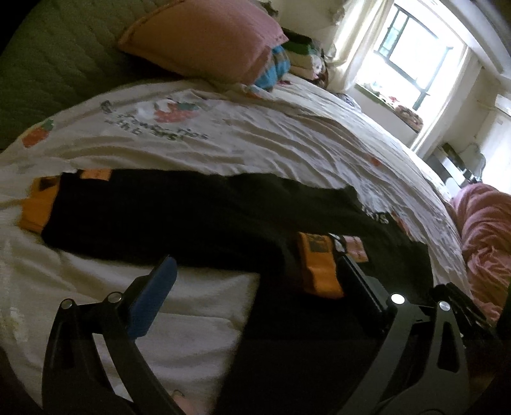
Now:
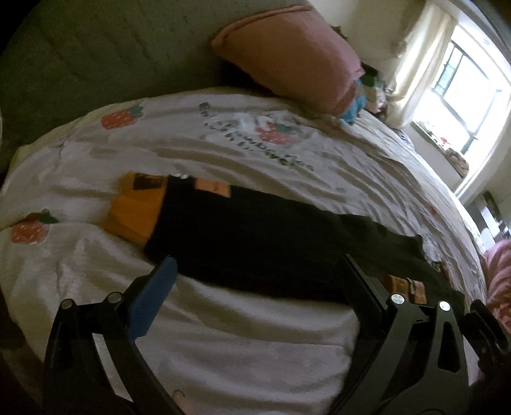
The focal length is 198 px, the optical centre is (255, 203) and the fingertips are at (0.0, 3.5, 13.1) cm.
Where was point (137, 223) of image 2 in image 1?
[39, 217]
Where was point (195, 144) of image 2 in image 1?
[92, 141]
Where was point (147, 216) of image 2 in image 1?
[45, 210]
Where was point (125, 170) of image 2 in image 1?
[34, 178]
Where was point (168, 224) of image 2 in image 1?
[57, 213]
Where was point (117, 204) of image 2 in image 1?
[27, 206]
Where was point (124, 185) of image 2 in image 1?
[33, 190]
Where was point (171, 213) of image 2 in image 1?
[60, 203]
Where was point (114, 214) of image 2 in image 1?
[25, 214]
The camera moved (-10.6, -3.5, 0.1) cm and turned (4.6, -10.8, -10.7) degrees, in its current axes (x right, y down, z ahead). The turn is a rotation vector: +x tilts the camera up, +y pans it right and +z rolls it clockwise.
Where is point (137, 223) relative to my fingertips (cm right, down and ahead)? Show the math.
Match in image 1: (39, 217)
Lens distortion: too large to triangulate
Depth ~ 15.5 cm
Right of the camera ~ -10.7 cm
Down from the camera ~ 1.8 cm
Offset = (right, down, depth) - fingertips = (-10.7, 1.8, 15.5) - (0.0, 3.5, 13.1) = (-10.7, -1.7, 2.4) cm
Between the fingers? no
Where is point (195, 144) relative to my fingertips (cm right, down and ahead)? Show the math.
Match in image 1: (92, 141)
Lens distortion: too large to triangulate
Depth ~ 27.6 cm
Right of the camera ~ -8.8 cm
Down from the camera ~ -8.8 cm
Offset = (right, down, depth) - fingertips = (-8.8, -8.8, 27.6) - (0.0, 3.5, 13.1) = (-8.8, -12.3, 14.5) cm
Between the fingers? no
